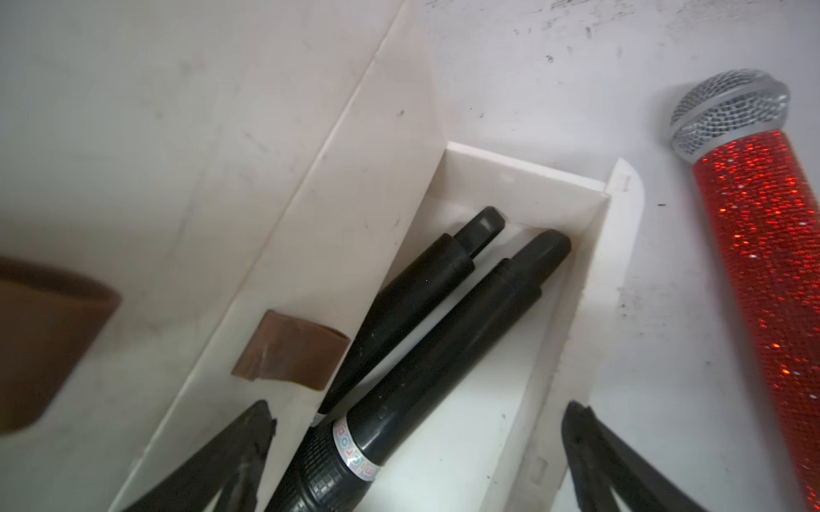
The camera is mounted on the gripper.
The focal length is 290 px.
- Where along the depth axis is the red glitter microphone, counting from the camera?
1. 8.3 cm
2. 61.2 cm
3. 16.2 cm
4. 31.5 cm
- 3
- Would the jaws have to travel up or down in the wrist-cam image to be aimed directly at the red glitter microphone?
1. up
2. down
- 1
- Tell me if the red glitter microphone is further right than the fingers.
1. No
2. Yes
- 2
